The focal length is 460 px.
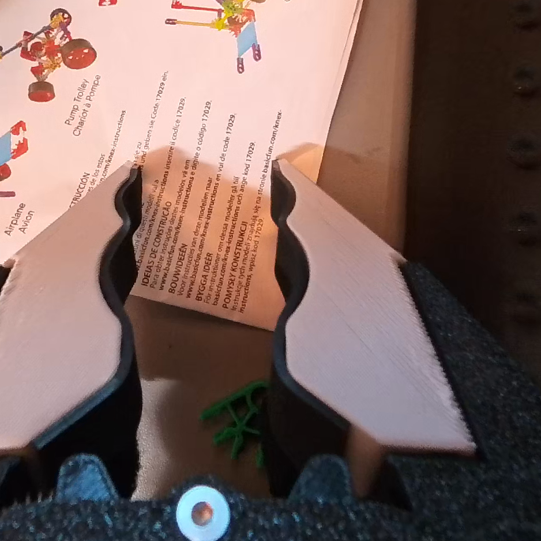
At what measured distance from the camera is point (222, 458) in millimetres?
151

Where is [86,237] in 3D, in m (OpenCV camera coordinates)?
(-0.040, -0.007, 0.096)

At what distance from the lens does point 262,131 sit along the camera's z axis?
0.151 m

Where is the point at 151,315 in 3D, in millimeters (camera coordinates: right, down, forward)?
(-40, 14, 151)

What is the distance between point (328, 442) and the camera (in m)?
0.073

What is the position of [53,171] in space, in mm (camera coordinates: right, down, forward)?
(-73, -33, 144)

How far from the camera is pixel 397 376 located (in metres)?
0.076

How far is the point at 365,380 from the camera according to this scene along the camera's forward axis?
75 millimetres

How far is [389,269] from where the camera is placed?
0.096 meters

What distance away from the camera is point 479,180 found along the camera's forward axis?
14.5cm

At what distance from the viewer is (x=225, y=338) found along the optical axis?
0.502ft

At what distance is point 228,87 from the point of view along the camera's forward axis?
151mm

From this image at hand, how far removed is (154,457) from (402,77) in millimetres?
151
